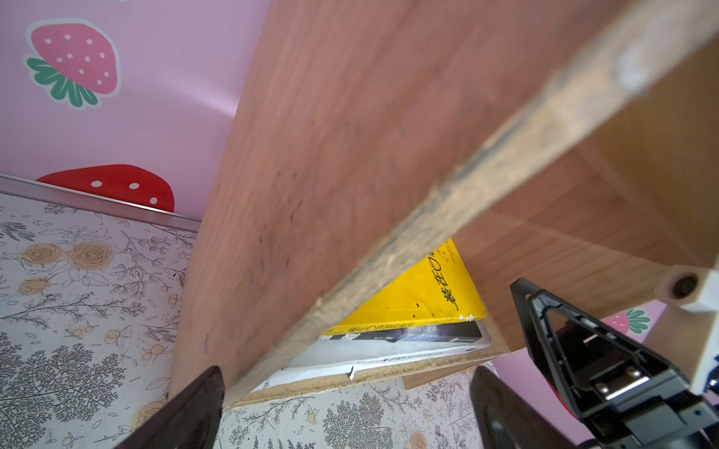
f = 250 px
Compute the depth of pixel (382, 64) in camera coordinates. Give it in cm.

5.5

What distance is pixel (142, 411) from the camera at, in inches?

10.7

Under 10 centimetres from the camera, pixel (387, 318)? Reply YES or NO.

NO

